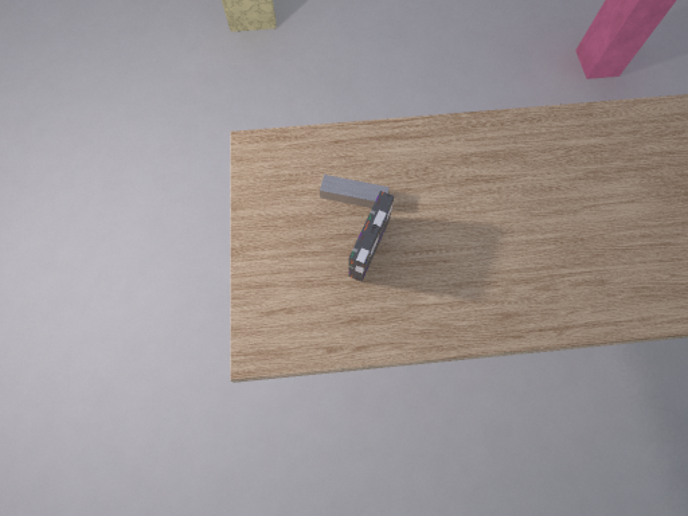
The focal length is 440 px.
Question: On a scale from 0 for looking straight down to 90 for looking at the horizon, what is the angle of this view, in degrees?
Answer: 22

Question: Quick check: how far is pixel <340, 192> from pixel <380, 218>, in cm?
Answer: 13

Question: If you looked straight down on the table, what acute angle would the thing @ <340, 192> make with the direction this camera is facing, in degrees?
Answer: 76

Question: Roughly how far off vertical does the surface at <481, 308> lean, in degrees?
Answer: 90

